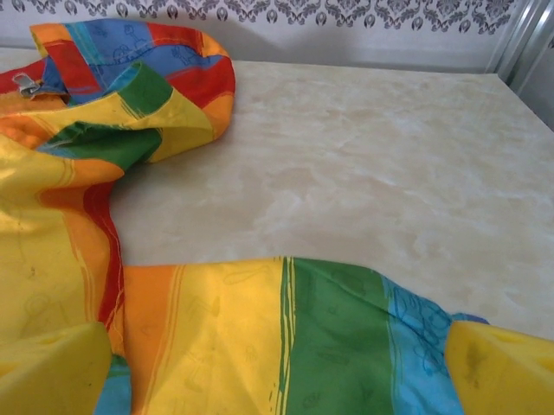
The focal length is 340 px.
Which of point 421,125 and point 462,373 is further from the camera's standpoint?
point 421,125

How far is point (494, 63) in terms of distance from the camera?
0.44 meters

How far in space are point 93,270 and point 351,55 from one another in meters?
0.41

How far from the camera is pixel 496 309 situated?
7.36 inches

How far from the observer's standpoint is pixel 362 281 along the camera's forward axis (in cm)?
17.9

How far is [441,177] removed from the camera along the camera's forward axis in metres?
0.27

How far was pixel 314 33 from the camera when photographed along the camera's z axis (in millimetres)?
422

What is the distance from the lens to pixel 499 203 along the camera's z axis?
0.819 feet

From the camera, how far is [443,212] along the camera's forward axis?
0.24 meters

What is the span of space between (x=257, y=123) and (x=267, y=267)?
171mm

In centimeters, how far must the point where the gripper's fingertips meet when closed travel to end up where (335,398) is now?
6.8

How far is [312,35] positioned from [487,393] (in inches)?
17.12

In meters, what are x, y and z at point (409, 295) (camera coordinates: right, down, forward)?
(0.070, 0.044, 0.179)

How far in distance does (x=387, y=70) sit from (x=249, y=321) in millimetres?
362

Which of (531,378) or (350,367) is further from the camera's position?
(350,367)

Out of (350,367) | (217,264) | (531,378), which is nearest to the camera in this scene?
(531,378)

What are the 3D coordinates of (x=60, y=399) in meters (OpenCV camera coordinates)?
(-0.047, 0.041, 0.074)

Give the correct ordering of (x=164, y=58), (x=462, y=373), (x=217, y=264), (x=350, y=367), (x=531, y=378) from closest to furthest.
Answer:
(x=531, y=378)
(x=462, y=373)
(x=350, y=367)
(x=217, y=264)
(x=164, y=58)

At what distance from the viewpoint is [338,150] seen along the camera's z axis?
0.948ft

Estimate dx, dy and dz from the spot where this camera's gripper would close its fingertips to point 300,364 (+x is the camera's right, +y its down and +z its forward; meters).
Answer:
(0.010, 0.033, 0.058)

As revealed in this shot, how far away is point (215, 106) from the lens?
0.30 m

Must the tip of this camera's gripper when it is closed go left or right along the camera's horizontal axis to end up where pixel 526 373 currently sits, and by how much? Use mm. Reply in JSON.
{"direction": "right", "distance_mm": 48}

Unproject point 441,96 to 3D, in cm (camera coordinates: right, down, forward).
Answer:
(17.9, -12.6, 36.9)

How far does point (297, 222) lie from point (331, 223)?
0.02m

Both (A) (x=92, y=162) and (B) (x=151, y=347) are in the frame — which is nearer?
(B) (x=151, y=347)

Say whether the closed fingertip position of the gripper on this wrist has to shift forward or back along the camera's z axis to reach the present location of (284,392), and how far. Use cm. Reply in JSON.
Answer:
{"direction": "forward", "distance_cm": 5.1}

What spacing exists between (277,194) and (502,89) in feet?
1.06
